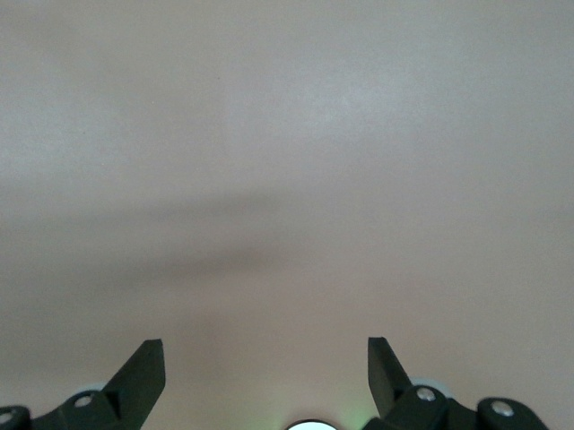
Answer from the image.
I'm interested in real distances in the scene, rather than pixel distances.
distance from the spot at (364, 188) to the spot at (224, 55) is roughly 12.6 in
The depth of the spot at (210, 228) is 24.4 in.
From the viewpoint of this photo, the spot at (364, 188) is 23.7 in away.
For the spot at (543, 33) versus the spot at (82, 266), the deeper object is the spot at (82, 266).
The image puts the spot at (4, 121) at a depth of 22.9 in.
From the lens, the spot at (224, 55) is about 22.0 in away.
